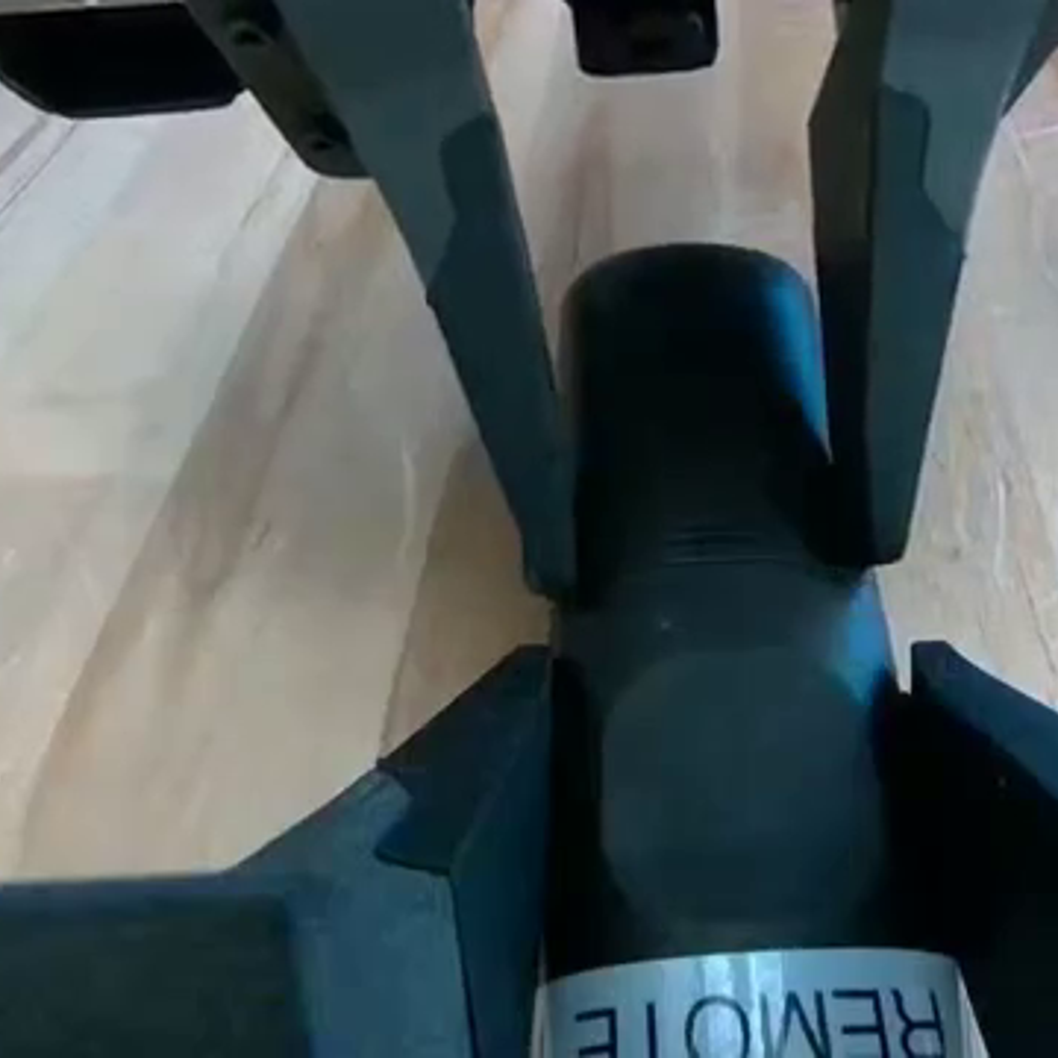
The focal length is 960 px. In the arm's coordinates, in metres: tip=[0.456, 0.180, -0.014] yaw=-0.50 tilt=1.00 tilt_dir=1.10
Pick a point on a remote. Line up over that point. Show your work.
Remote: pixel (697, 442)
Going straight down, the gripper lands at: (752, 691)
Gap right in the image ≈ -0.006 m
Gap up in the image ≈ 0.026 m
Image right, in the arm's axes = (cos(yaw), sin(yaw)) = (cos(-0.50), sin(-0.50)) = (0.878, -0.479)
Image up, in the arm's axes = (-sin(yaw), cos(yaw)) = (0.479, 0.878)
Move = gap right · image right + gap up · image up = -0.006 · (0.878, -0.479) + 0.026 · (0.479, 0.878) = (0.007, 0.026) m
Goal = tip + move = (0.456, 0.180) + (0.007, 0.026) = (0.463, 0.206) m
Length of the move = √(0.007² + 0.026²) = 0.027 m
Lined up before the move (within 0.02 m)? 0.027 ≥ 0.02, so no
